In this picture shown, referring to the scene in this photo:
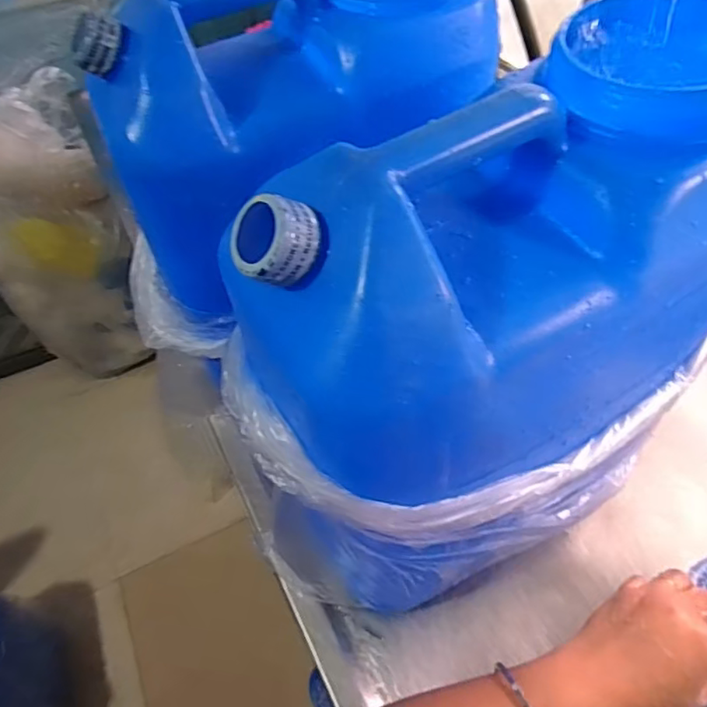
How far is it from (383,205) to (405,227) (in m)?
0.014

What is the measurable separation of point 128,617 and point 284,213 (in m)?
1.401

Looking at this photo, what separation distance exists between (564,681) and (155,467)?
1.424m

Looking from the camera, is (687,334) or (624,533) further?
(624,533)

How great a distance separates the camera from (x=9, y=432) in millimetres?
1711

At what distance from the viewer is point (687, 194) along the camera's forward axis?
29.5cm

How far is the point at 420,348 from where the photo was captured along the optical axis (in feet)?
0.838

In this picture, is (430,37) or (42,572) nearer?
(430,37)

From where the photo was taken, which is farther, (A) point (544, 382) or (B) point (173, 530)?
(B) point (173, 530)

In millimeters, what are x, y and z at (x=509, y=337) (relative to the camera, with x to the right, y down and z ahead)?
(75, -9, 284)

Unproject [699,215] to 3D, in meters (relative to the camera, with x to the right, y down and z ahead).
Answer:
(0.176, -0.072, 0.302)

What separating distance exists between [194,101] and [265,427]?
0.230m

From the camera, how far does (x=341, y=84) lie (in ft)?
1.399

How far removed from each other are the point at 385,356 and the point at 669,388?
0.782 feet

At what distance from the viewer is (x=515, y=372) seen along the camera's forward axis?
11.41 inches

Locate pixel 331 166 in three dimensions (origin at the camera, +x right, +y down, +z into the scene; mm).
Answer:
(-10, -88, 266)

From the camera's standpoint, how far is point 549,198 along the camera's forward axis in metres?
0.319

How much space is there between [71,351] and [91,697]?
35.12 inches

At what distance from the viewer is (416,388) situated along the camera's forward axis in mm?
263

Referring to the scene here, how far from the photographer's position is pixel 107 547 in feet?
5.126

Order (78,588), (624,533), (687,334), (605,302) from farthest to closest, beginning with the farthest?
(78,588), (624,533), (687,334), (605,302)

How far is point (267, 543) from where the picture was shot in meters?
0.567

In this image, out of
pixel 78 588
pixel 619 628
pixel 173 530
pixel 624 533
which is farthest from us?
pixel 173 530
